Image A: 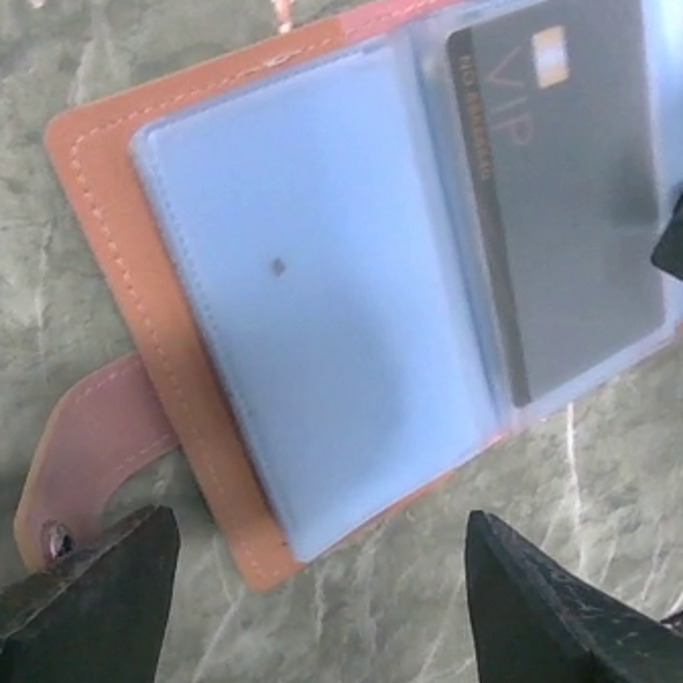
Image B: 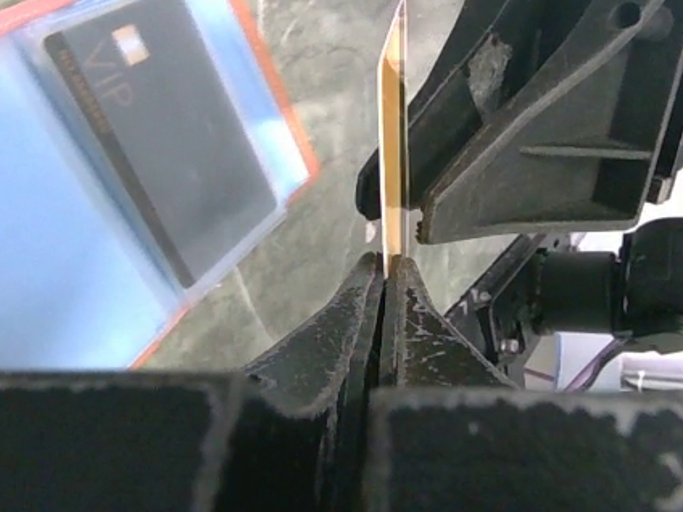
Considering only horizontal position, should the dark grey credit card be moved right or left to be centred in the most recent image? right
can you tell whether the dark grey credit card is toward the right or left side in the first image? right
